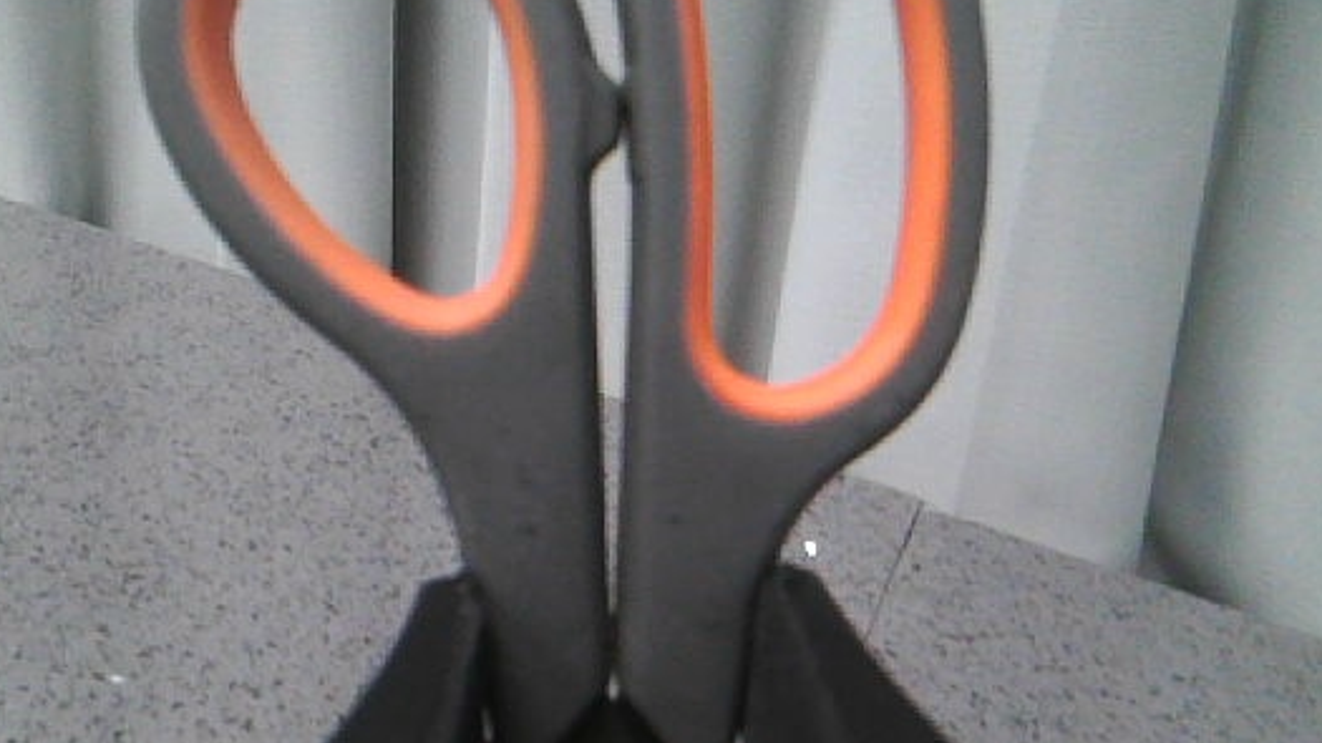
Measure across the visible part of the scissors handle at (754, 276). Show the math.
Real span ≈ 3.8 cm
Endpoints: (632, 280), (972, 269)
Apparent span = √((972 - 632)² + (280 - 269)²) = 340 px
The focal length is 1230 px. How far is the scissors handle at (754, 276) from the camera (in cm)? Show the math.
Depth = focal length × real span / apparent span = 1230 × 3.8 / 340 = 13.7 cm
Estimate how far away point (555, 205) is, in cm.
12.0
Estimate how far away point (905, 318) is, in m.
0.13
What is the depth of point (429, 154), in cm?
48.6
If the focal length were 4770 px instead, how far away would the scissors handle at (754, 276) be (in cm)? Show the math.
Depth = focal length × real span / apparent span = 4770 × 3.8 / 340 = 53.3 cm
